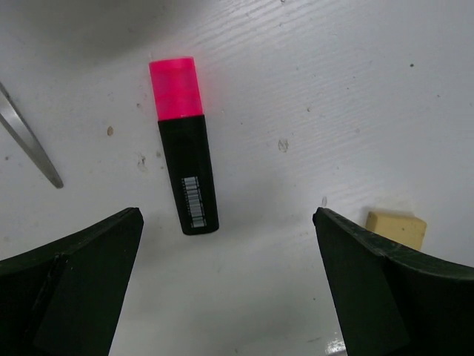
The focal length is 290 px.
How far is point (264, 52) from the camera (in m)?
0.169
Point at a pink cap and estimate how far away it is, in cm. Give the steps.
Pixel: (173, 76)
Edges: (170, 59), (180, 117)
Size in the image = sqrt((180 - 170)^2 + (117 - 59)^2) = 59 px
True size ≈ 3.1 cm
Distance = focal length * true size / size in the image = 290 * 3.1 / 59 = 15.2 cm
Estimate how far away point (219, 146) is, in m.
0.181
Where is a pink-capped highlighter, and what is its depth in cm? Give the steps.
Pixel: (181, 122)
Edges: (171, 59), (199, 234)
Size in the image = sqrt((199 - 171)^2 + (234 - 59)^2) = 177 px
True size ≈ 10.3 cm
Distance = focal length * true size / size in the image = 290 * 10.3 / 177 = 16.9 cm
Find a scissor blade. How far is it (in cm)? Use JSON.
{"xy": [12, 120], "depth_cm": 17.6}
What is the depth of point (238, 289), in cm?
20.2
